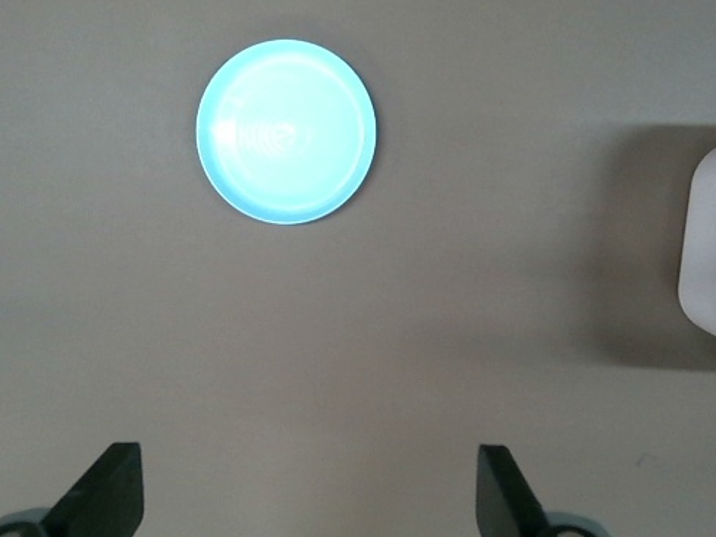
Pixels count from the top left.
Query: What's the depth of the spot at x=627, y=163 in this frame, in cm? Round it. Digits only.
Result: 59
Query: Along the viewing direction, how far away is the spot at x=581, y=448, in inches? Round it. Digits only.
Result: 25
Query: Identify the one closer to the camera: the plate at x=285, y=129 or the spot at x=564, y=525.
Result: spot at x=564, y=525
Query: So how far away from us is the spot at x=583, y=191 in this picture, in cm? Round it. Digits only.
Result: 60
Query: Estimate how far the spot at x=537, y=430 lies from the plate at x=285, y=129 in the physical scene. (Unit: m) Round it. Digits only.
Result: 0.43
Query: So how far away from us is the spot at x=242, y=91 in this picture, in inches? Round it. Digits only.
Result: 23
